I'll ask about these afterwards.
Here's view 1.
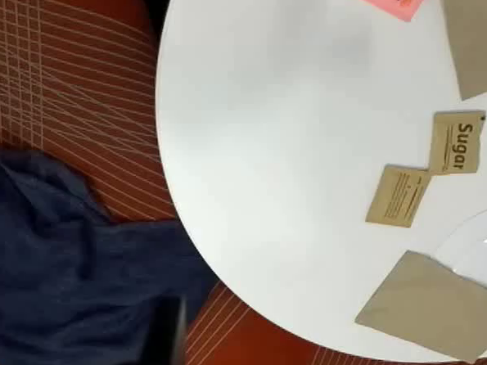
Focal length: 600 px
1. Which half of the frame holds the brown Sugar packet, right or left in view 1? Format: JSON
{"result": "right"}
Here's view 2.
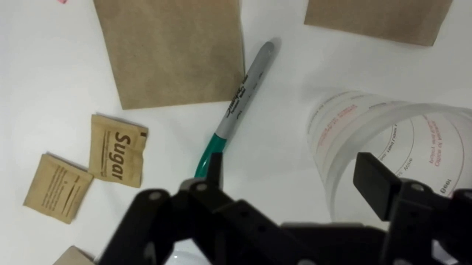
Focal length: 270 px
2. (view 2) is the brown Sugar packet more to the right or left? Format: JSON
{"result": "left"}
